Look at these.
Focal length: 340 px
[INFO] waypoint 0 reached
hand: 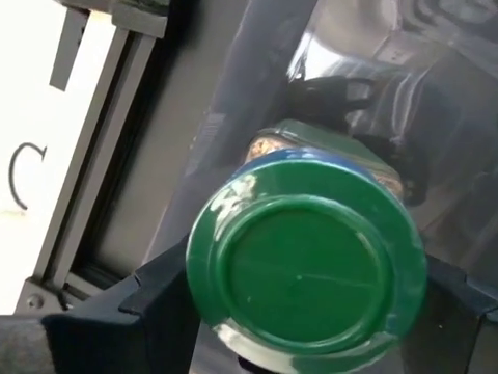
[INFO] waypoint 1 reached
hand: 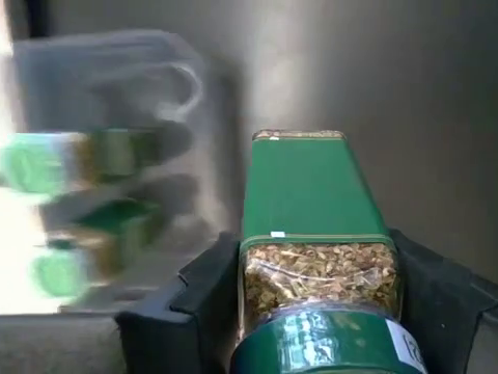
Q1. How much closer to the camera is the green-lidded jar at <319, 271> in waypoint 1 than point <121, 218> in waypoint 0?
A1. 0.113m

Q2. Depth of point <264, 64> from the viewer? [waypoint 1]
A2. 0.273m

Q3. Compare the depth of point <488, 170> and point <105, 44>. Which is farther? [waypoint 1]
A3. Point <105, 44>

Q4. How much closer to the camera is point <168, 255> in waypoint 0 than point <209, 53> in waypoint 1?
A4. 0.196m

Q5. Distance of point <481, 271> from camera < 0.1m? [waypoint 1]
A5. No

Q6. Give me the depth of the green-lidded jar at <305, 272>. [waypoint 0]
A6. 0.068m

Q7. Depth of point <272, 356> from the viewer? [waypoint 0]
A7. 0.071m

